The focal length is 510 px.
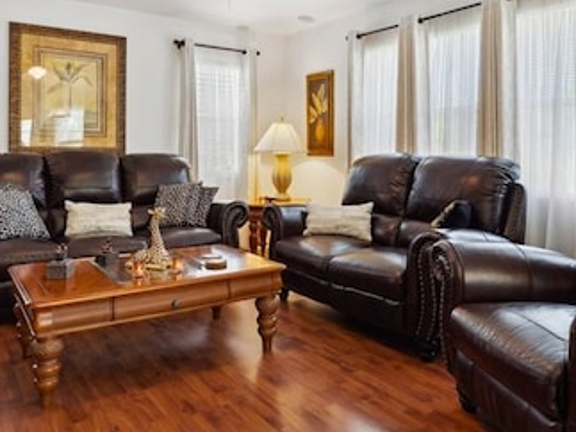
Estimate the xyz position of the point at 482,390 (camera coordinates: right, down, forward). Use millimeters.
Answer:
(718, 641, 1974)

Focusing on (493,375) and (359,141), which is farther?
(359,141)

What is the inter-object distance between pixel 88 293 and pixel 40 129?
2.78 m

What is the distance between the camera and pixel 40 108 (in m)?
4.41

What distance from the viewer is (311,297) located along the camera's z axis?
3.42m

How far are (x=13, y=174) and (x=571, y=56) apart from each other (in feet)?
13.1

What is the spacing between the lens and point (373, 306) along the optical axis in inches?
116

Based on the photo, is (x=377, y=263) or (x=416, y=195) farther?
(x=416, y=195)

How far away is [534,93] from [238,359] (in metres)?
2.70

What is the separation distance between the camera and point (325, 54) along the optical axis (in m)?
5.39

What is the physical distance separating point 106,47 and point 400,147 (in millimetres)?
2855

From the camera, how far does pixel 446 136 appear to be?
4.19 metres

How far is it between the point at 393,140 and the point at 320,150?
1005 millimetres

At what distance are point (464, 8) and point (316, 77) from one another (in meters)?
1.84

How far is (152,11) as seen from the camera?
15.9ft

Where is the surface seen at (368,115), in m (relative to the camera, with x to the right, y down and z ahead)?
(0.75, -0.96, 4.87)

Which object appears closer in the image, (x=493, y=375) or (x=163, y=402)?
(x=493, y=375)

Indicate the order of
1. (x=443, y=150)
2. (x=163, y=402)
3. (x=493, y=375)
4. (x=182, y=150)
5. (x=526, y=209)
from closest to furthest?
(x=493, y=375), (x=163, y=402), (x=526, y=209), (x=443, y=150), (x=182, y=150)

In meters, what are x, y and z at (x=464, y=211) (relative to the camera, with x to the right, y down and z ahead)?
(1.10, -0.03, 3.27)

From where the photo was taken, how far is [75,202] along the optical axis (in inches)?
155

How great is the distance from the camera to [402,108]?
444 cm

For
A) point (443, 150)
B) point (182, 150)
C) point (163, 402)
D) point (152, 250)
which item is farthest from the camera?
point (182, 150)

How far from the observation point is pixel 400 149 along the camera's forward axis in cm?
446
